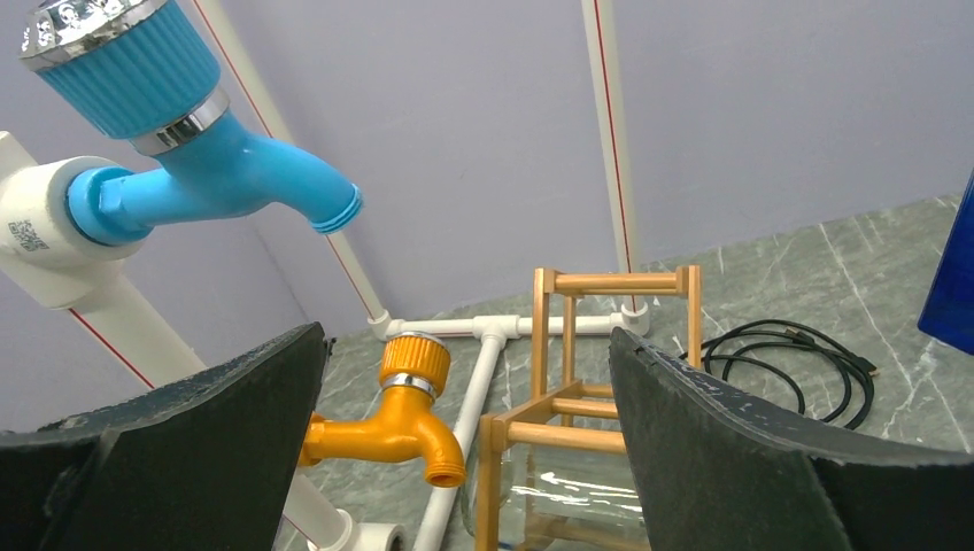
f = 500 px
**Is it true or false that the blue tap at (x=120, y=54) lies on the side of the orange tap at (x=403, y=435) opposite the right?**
true

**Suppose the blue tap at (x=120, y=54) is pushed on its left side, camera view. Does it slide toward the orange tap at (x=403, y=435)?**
yes

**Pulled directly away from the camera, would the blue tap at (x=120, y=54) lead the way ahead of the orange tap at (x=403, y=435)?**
no

